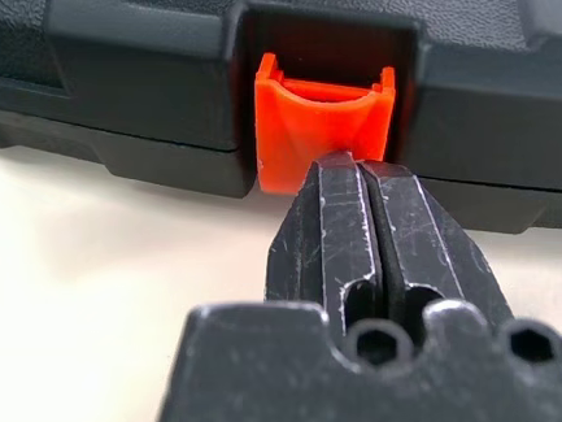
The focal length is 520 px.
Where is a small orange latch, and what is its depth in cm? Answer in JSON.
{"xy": [323, 117], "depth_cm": 9.2}
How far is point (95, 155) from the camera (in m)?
0.146
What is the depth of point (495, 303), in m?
0.061
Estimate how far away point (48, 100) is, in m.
0.115
